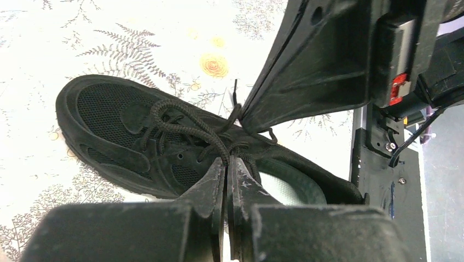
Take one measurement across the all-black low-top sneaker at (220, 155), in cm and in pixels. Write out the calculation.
True span ≈ 24.6 cm
Endpoints: (57, 119), (354, 185)
Span in the image = sqrt((354 - 57)^2 + (185 - 119)^2) = 304 px
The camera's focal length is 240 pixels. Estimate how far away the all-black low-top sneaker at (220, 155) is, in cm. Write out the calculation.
Depth = focal length * true span / span in the image = 240 * 24.6 / 304 = 19.4 cm
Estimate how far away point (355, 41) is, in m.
0.13
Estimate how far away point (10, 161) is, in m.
0.21
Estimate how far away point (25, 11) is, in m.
0.26
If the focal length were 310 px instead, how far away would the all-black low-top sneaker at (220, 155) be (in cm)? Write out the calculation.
Depth = focal length * true span / span in the image = 310 * 24.6 / 304 = 25.1 cm
